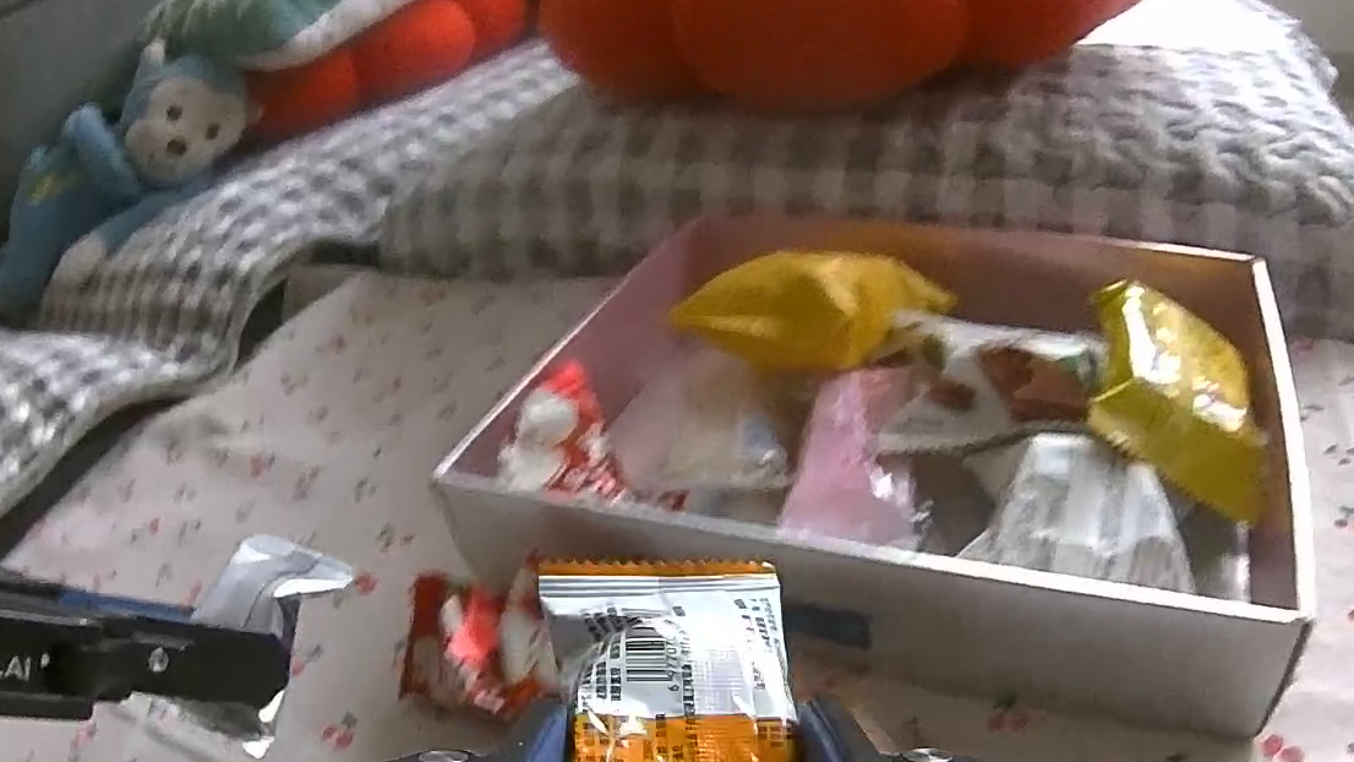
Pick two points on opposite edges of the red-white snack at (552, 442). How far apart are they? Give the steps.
True size: about 3.5 cm
Edge pixels: (498, 461), (603, 426)
Size in pixels = sqrt((603 - 498)^2 + (461 - 426)^2) = 111 px
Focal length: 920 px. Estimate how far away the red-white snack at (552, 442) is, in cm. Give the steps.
Depth = focal length * true size / size in pixels = 920 * 3.5 / 111 = 29.0 cm
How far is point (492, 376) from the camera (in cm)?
42.8
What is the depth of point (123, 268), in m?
0.570
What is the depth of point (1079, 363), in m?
0.263
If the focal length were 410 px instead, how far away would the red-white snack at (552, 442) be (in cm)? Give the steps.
Depth = focal length * true size / size in pixels = 410 * 3.5 / 111 = 12.9 cm
